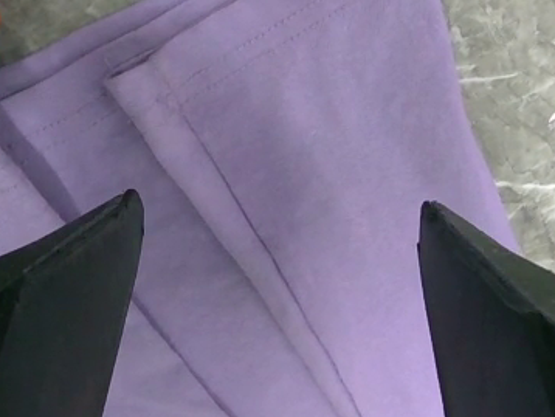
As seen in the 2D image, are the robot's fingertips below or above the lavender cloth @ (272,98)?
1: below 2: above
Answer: 1
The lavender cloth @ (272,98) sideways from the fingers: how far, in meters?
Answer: left 0.005 m
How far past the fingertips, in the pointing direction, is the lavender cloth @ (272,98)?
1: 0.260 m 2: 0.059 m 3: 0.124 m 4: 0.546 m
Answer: 2
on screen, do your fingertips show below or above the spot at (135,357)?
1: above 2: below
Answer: 1
